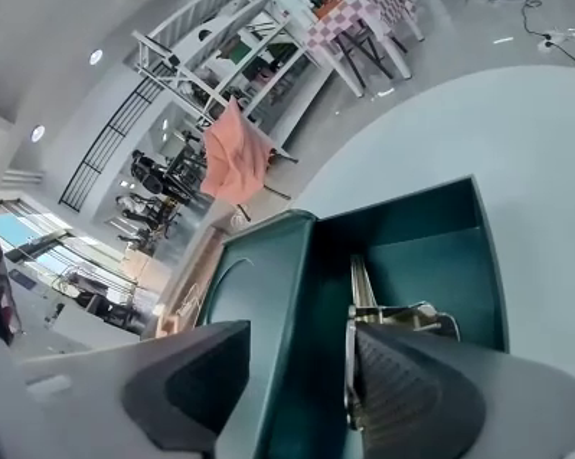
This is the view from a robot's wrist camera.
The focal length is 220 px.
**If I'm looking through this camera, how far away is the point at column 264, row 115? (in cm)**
314.2 cm.

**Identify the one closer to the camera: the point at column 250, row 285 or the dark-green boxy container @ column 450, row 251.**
The dark-green boxy container @ column 450, row 251.

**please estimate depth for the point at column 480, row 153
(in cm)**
15.9 cm.

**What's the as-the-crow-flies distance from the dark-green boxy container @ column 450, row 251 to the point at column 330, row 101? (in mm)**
2594 mm.

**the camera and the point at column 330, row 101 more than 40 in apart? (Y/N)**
Y.

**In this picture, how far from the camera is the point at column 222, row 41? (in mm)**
2061 mm.

